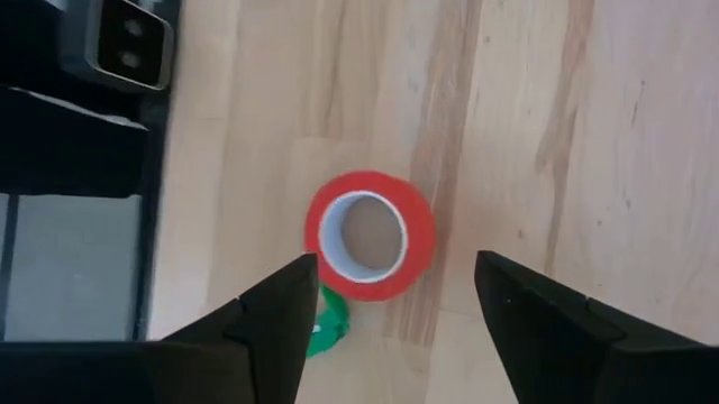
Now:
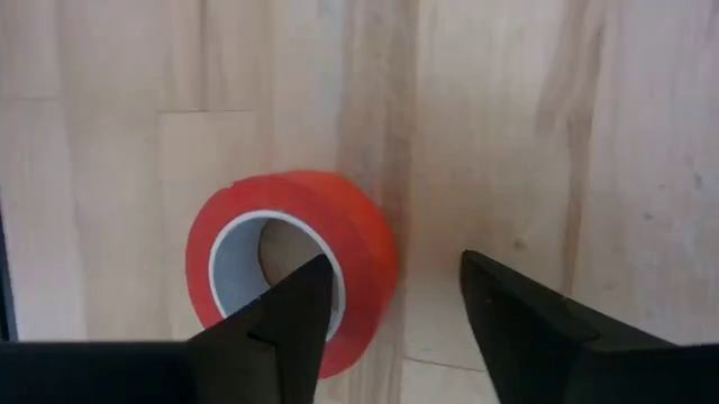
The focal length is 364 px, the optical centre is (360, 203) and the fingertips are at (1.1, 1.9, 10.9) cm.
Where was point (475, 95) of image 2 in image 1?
[499, 143]
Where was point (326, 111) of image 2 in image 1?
[407, 145]
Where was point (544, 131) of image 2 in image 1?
[539, 170]
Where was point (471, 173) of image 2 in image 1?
[493, 191]
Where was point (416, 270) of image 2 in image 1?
[453, 251]
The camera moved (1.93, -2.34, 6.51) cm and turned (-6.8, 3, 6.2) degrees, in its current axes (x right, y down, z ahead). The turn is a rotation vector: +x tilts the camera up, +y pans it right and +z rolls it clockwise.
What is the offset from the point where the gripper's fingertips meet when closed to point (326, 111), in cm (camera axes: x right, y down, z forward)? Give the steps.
Same point in image 1: (407, 145)
Lens distortion: small
Without the rotation = (407, 145) rotated by (6.8, -3, -6.2) degrees = (380, 96)
Shift in x = 380 − 326 = 54 px
Pixels from centre = 380 − 360 = 20 px
Depth = (focal length × move right − pixels from centre × move ahead) ÷ shift = (364 × 1.93 − 20 × 6.51) ÷ 54 = (702.52 − 130.2) ÷ 54 = 572.32 ÷ 54 = 10.6 cm
Right of the camera = (x − centre x) × depth ÷ focal length = (326 − 360) × 10.6 ÷ 364 = -1.0 cm
Down from the camera = (y − centre y) × depth ÷ focal length = (111 − 203) × 10.6 ÷ 364 = -2.7 cm
Offset = (right, down, depth) − fingertips = (-1.0, -2.7, 10.6) − (1.1, 1.9, 10.9) = (-2.1, -4.6, -0.3) cm
Would closing now pinch that exact spot? no
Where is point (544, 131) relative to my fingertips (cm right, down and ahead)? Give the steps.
Same point in image 1: (539, 170)
Lens distortion: small
Without the rotation = (539, 170) rotated by (6.8, -3, -6.2) degrees = (512, 109)
Shift in x = 512 − 544 = -32 px
Pixels from centre = 512 − 360 = 152 px
Depth = (focal length × move right − pixels from centre × move ahead) ÷ shift = (364 × 1.93 − 152 × 6.51) ÷ (-32) = (702.52 − 989.52) ÷ (-32) = -287 ÷ (-32) = 9.0 cm
Right of the camera = (x − centre x) × depth ÷ focal length = (544 − 360) × 9.0 ÷ 364 = 4.5 cm
Down from the camera = (y − centre y) × depth ÷ focal length = (131 − 203) × 9.0 ÷ 364 = -1.8 cm
Offset = (right, down, depth) − fingertips = (4.5, -1.8, 9.0) − (1.1, 1.9, 10.9) = (3.4, -3.7, -1.9) cm
Would closing now pinch that exact spot? no
